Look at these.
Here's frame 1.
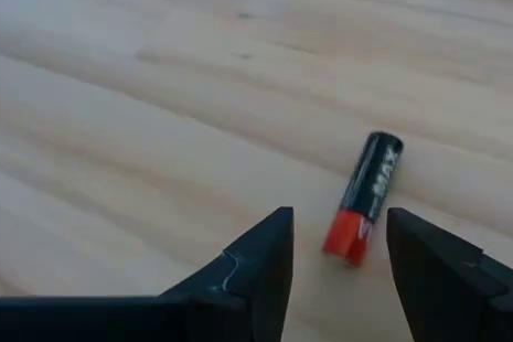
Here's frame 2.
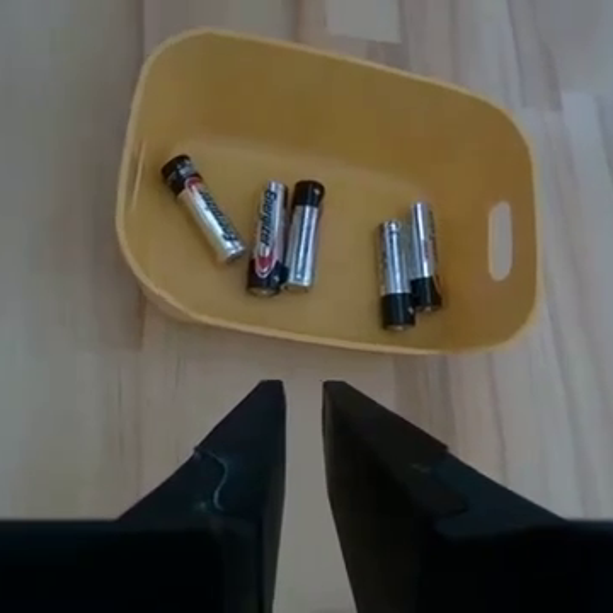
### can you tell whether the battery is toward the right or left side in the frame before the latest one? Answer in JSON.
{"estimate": "right"}

